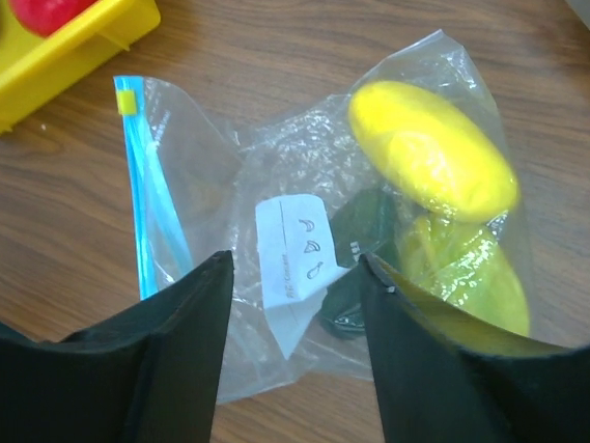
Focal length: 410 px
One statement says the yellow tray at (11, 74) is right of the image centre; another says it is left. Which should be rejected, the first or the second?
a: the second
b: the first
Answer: b
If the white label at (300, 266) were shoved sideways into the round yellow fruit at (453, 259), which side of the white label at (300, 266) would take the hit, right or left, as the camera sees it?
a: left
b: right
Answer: b
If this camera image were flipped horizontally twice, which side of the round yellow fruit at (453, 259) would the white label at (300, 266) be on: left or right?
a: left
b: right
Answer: a
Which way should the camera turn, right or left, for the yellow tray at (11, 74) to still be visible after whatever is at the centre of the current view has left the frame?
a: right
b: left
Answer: b
